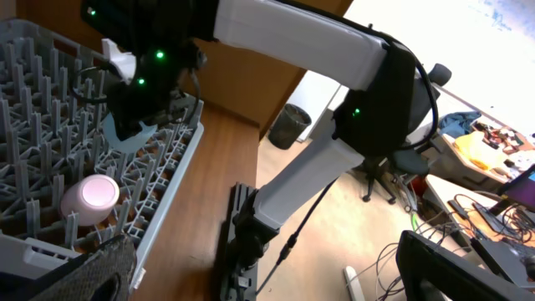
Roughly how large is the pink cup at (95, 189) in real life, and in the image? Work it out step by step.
Physical size ≈ 7.0 cm
Edges: (79, 217), (104, 175)
Apparent size = √((104 - 79)² + (217 - 175)²) = 49 px
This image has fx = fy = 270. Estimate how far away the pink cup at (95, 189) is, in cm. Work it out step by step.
Depth = focal length · physical size / apparent size = 270 · 7.0 / 49 = 38.6 cm
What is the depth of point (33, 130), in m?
0.494
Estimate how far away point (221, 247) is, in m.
0.568
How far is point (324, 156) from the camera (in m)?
0.365
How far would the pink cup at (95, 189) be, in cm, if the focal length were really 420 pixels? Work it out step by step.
Depth = focal length · physical size / apparent size = 420 · 7.0 / 49 = 60.0 cm
